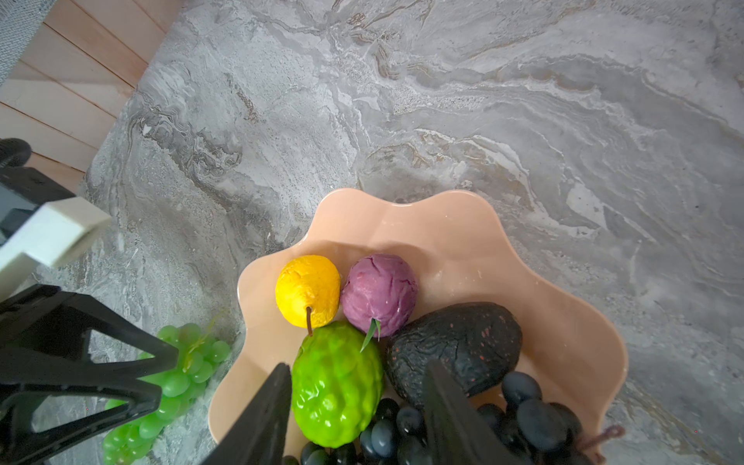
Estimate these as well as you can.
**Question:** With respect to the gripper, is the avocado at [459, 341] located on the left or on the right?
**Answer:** That's right.

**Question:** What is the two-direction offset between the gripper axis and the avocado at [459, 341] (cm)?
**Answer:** Move the gripper 6.3 centimetres to the right and 3.8 centimetres down.

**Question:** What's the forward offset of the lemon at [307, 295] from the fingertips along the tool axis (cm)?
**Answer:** 7.0 centimetres along the approach axis.

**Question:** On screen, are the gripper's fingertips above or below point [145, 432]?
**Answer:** In the photo, the gripper's fingertips are above point [145, 432].

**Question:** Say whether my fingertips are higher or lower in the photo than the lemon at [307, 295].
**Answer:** The fingertips are lower in the photo.

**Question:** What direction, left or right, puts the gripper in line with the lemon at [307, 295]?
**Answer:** The lemon at [307, 295]? left.

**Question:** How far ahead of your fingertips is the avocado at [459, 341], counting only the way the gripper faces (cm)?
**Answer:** Approximately 4.6 centimetres.

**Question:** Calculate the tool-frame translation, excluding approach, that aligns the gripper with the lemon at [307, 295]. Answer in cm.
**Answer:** The alignment correction needed for the lemon at [307, 295] in gripper coordinates is 2.9 centimetres to the left and 2.4 centimetres down.

